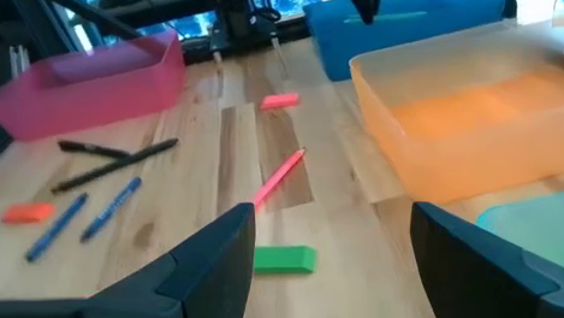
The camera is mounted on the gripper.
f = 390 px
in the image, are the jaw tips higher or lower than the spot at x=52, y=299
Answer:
Higher
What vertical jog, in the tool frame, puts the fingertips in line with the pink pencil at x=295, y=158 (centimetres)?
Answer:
9.1 centimetres down
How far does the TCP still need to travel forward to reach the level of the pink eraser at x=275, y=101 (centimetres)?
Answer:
40.5 centimetres
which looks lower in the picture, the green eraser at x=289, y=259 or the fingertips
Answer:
The green eraser at x=289, y=259
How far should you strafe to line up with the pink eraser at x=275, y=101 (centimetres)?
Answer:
4.5 centimetres left
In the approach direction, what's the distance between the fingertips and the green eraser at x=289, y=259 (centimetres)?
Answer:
14.2 centimetres
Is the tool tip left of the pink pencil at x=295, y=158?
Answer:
No
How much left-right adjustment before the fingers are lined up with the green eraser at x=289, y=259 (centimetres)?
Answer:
2.0 centimetres left
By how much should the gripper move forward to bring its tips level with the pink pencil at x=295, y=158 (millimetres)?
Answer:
273 millimetres
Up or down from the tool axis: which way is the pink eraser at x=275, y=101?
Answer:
Down
